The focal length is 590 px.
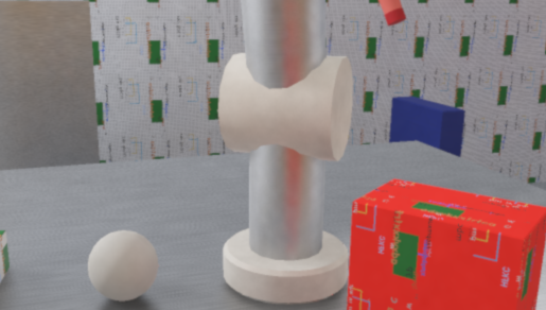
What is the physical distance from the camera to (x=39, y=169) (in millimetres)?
1000

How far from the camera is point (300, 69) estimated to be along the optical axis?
52.1 cm

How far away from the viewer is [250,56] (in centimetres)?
53.2

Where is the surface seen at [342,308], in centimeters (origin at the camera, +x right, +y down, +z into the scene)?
(6.6, 14.5, 55.7)

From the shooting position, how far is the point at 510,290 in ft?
1.025

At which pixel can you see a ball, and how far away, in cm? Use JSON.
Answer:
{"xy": [123, 265], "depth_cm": 52.8}

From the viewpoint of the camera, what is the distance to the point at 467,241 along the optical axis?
0.321 metres

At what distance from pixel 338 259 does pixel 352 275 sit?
0.216 meters

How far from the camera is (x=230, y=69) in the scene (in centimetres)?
55.0

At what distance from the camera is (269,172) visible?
0.557m

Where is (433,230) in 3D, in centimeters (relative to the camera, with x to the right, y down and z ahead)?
(8.9, 4.2, 33.1)

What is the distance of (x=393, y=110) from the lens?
2007 mm
